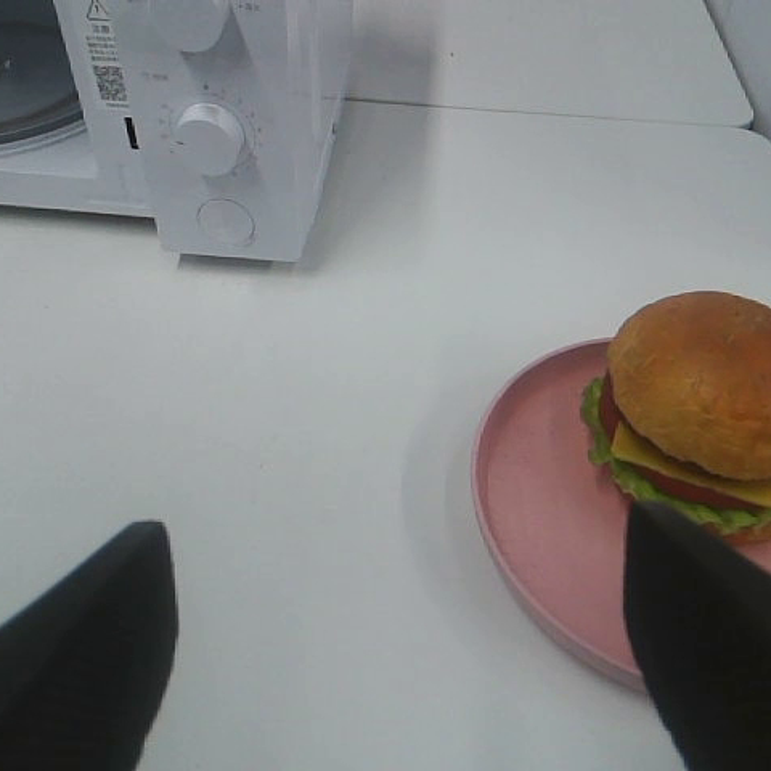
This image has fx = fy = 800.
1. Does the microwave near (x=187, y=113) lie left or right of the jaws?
left
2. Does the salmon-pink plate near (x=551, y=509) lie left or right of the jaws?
right
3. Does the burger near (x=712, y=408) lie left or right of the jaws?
right
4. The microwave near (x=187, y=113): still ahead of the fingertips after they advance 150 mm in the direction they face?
yep
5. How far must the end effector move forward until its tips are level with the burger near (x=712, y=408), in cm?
22.8 cm
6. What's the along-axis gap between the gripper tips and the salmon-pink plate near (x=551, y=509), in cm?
26.2 cm
